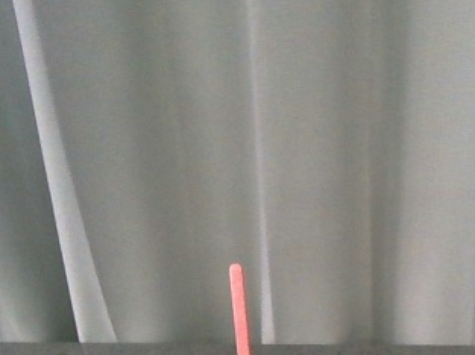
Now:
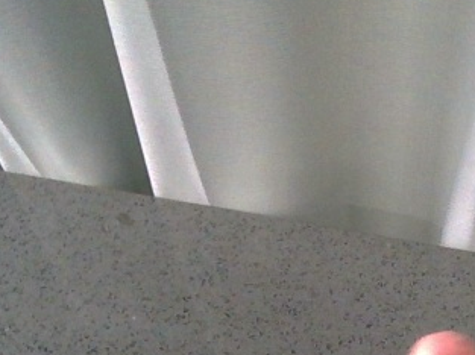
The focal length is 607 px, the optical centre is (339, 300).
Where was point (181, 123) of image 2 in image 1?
[100, 290]
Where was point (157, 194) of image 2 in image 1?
[81, 341]
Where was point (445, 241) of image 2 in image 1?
[262, 341]
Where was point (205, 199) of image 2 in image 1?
[115, 339]
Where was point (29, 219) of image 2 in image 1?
out of view
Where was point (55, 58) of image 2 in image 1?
[20, 263]
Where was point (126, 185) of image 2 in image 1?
[60, 339]
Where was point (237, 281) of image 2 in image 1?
out of view
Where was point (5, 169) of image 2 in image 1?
out of view
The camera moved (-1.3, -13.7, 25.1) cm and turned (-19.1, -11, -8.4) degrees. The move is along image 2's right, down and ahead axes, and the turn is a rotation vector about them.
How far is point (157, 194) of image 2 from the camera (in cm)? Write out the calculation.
In image 1: (81, 341)
Lens distortion: small
With the camera's turn undone = (81, 341) rotated by (19.1, 11, 8.4) degrees = (214, 109)
Shift in y = 109 - 194 = -85 px
Pixels from centre = 109 - 300 = -191 px
Depth = (focal length × move down - pixels from centre × move ahead) / shift = (607 × (-13.7) - (-191) × 25.1) / (-85) = (-8315.9 - (-4794.1)) / (-85) = -3521.8 / (-85) = 41.4 cm
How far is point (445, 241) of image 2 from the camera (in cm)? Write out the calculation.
In image 1: (262, 341)
Lens distortion: small
With the camera's turn undone = (262, 341) rotated by (19.1, 11, 8.4) degrees = (389, 132)
Shift in y = 132 - 241 = -109 px
Pixels from centre = 132 - 300 = -168 px
Depth = (focal length × move down - pixels from centre × move ahead) / shift = (607 × (-13.7) - (-168) × 25.1) / (-109) = (-8315.9 - (-4216.8)) / (-109) = -4099.1 / (-109) = 37.6 cm
